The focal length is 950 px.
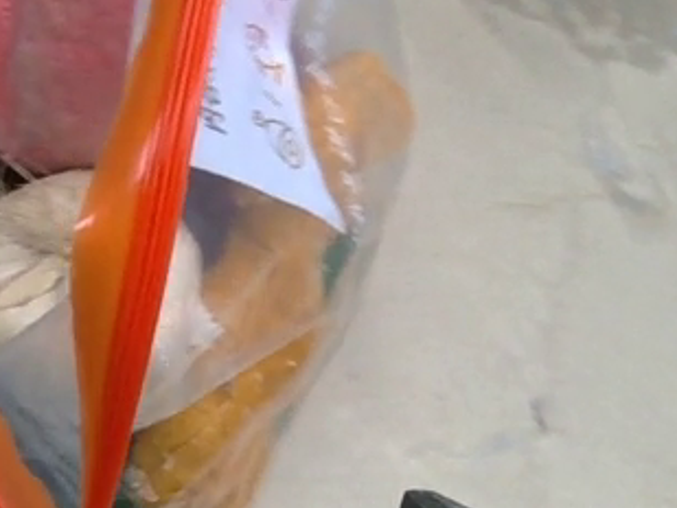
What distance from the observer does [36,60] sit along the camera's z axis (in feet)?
0.57

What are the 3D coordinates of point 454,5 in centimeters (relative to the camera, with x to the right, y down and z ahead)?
(4.5, -10.3, 41.6)

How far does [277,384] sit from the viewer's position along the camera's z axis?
22.2 cm

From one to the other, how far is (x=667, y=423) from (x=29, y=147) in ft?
0.99

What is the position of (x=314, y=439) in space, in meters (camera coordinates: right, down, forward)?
(-0.010, 0.066, 0.343)

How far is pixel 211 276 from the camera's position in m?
0.20

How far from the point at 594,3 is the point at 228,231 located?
29.9 cm

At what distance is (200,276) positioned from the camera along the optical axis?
19.2cm

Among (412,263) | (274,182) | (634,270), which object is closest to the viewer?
(274,182)

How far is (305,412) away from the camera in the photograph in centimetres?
34.4

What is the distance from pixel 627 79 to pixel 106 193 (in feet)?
1.22

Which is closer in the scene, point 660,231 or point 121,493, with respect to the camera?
point 121,493

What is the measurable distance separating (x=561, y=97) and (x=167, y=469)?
281 millimetres

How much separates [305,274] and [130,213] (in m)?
0.11

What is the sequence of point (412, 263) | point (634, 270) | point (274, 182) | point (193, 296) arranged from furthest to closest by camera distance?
point (634, 270)
point (412, 263)
point (193, 296)
point (274, 182)

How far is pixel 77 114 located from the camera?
0.18 metres

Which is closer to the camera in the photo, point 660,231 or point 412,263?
point 412,263

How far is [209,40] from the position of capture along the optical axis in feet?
0.35

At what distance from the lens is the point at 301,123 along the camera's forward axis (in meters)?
0.18

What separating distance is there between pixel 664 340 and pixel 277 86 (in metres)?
0.28

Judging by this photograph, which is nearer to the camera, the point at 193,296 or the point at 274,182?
the point at 274,182

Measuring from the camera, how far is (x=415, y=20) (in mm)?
406

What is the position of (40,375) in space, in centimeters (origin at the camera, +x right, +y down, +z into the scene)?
(-5.3, 2.2, 16.4)
